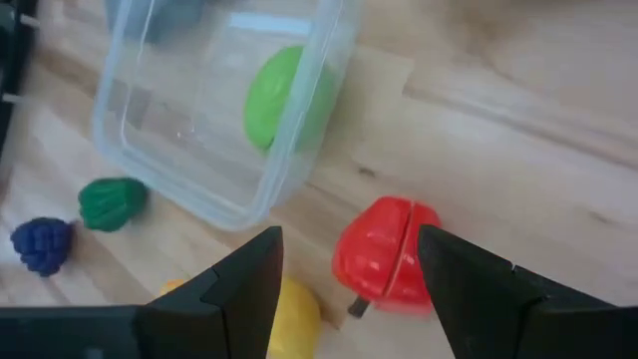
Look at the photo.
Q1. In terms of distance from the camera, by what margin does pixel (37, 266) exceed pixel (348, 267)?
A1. 0.181m.

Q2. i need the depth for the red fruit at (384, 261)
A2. 0.150m.

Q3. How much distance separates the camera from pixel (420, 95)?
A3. 0.193m.

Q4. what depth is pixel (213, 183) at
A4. 0.269m.

